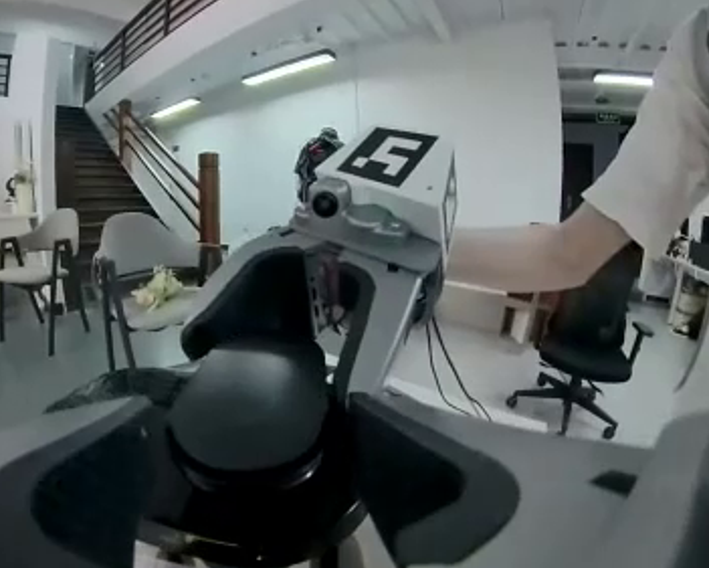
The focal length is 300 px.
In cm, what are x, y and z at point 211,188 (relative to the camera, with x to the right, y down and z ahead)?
(-130.3, -89.6, 253.8)

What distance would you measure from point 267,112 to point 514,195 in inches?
117.92

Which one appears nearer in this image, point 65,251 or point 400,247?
point 400,247

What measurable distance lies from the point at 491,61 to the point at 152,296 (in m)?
3.321

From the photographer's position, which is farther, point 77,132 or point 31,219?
point 77,132

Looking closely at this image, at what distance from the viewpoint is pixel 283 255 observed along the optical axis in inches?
7.31

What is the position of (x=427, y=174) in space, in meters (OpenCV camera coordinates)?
(0.046, -0.064, 0.183)

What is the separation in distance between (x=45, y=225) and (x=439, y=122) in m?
3.385

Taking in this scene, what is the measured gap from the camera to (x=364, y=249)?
18.2cm

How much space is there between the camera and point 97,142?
3.147 meters

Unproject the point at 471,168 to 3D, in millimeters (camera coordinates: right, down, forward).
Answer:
(1136, -1036, 2838)

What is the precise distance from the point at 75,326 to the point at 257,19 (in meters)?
2.818

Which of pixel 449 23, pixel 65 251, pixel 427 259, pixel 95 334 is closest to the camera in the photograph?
pixel 427 259

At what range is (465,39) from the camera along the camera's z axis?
98.33 inches

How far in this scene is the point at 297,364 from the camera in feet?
0.413

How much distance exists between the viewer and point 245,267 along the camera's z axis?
0.177 metres

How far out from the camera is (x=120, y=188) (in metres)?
2.915

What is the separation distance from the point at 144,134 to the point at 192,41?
1.460 m

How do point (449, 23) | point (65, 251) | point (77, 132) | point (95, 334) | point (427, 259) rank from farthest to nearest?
point (77, 132) > point (449, 23) > point (95, 334) > point (65, 251) > point (427, 259)

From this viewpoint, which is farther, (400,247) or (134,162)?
(134,162)

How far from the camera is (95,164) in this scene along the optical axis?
287.4 centimetres

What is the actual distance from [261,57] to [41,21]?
4.586m

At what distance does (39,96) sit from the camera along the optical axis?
1.074 meters
